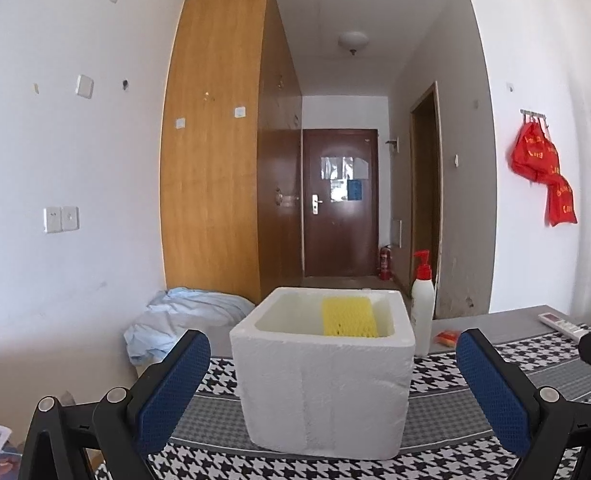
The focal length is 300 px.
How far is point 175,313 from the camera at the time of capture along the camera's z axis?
1367mm

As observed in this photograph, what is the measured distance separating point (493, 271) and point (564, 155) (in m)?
0.896

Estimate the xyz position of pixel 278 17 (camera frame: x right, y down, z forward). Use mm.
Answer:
(-186, -1675, 1778)

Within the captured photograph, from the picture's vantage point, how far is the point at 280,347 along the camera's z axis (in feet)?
0.850

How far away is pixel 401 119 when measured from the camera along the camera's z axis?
3109mm

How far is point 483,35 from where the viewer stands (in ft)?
3.787

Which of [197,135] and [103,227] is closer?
[103,227]

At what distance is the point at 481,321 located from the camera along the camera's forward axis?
60.1 cm

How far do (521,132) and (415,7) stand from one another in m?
1.334

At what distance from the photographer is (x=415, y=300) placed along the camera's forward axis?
19.27 inches

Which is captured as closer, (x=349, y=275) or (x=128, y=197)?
(x=128, y=197)

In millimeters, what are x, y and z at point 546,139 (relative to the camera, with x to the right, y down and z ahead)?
(1361, -578, 1122)

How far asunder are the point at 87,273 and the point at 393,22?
2.694 meters

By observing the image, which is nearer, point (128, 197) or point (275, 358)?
point (275, 358)

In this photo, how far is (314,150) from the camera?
154.42 inches

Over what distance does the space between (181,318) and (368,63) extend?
2994mm

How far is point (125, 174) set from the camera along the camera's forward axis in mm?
1244

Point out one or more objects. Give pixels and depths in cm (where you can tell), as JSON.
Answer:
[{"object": "white foam box", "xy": [326, 384], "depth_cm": 24.9}, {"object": "yellow foam net sleeve", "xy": [348, 317]}]
